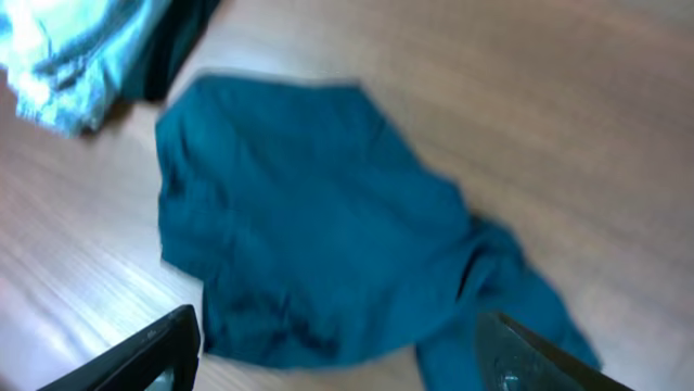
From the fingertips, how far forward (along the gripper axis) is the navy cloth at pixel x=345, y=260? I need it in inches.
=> Something like 8.5 inches.
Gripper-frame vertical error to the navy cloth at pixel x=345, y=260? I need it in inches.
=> Go 5.2 inches down.
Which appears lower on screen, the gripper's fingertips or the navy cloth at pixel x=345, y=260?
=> In the photo, the gripper's fingertips appear lower than the navy cloth at pixel x=345, y=260.
